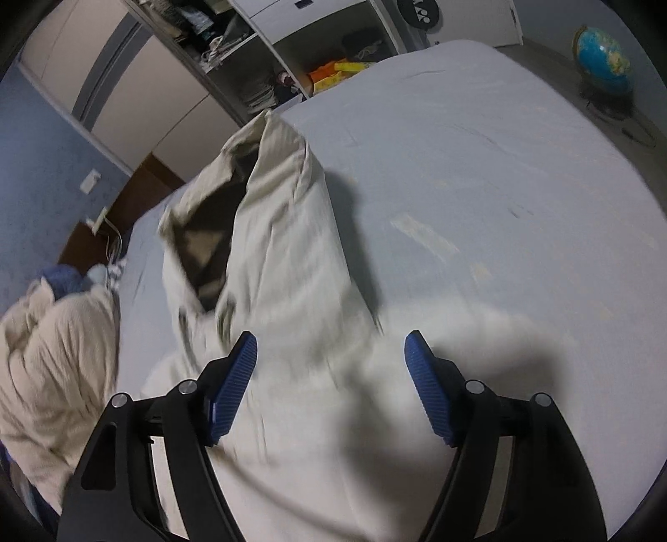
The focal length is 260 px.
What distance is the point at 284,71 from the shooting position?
109.6 centimetres

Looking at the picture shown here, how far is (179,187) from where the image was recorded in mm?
900

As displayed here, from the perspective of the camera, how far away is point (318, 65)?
3.712 feet

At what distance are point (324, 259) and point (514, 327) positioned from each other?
0.15 meters

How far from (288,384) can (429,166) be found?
283 mm

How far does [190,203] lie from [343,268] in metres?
0.22

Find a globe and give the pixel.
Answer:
[602,61]

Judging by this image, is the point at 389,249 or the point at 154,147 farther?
the point at 154,147

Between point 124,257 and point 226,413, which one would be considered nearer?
point 226,413

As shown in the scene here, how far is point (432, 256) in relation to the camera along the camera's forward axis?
0.23 metres

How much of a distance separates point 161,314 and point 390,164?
0.53 m

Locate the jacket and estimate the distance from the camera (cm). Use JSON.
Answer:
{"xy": [292, 417], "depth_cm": 19.1}

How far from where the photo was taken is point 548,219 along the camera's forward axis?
0.18 meters

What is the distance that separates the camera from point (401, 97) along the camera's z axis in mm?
381

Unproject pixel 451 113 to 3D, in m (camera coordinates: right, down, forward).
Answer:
(0.179, -0.237, 0.303)

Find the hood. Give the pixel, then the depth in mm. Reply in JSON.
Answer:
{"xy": [259, 200], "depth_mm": 212}

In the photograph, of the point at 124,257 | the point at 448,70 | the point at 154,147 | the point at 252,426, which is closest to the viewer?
the point at 252,426

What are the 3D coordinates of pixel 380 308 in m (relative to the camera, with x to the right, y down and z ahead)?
(0.044, 0.033, 0.226)

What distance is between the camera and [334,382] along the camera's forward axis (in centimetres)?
18.6

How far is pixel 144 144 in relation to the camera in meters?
1.05
